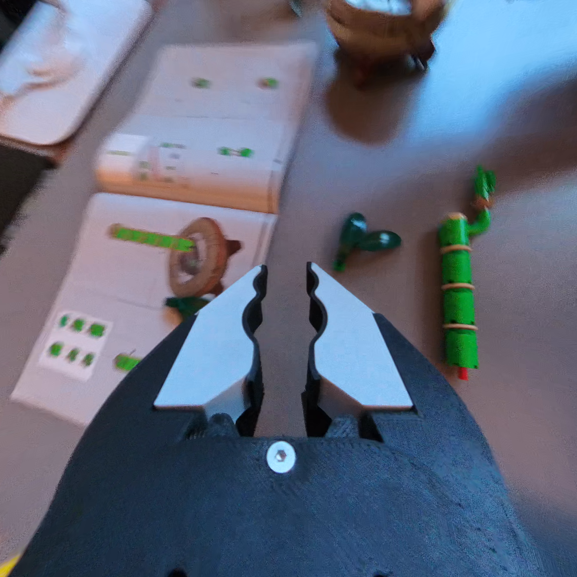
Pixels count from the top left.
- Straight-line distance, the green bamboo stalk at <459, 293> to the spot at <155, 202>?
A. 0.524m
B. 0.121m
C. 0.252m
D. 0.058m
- C
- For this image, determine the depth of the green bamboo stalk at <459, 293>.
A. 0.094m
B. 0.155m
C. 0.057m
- B
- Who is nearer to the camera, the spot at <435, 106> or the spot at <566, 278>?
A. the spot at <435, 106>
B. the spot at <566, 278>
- B
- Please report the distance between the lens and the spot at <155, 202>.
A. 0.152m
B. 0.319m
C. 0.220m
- C
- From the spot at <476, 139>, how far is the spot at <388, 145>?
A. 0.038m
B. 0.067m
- B
